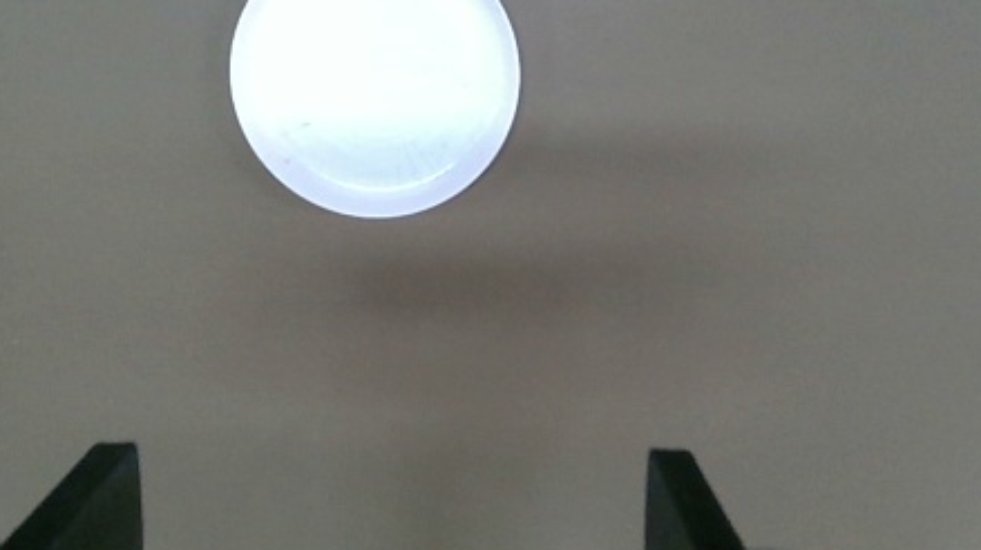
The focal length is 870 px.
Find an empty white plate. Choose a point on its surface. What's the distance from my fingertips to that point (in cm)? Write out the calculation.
Where the fingertips would meet: pixel (402, 470), depth ≈ 16.4 cm
Empty white plate: pixel (376, 74), depth ≈ 56.7 cm
Forward = object depth − fingertip depth = 56.7 − 16.4 = 40.3 cm
Right of the fingertips ≈ -4.3 cm
Down from the fingertips ≈ -11.2 cm
Straight-line distance = √(forward² + right² + down²) = √(40.3² + (-4.3)² + (-11.2)²) = 42.0 cm
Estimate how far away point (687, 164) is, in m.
0.580
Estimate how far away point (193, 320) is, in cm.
59.9
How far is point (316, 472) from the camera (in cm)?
62.0
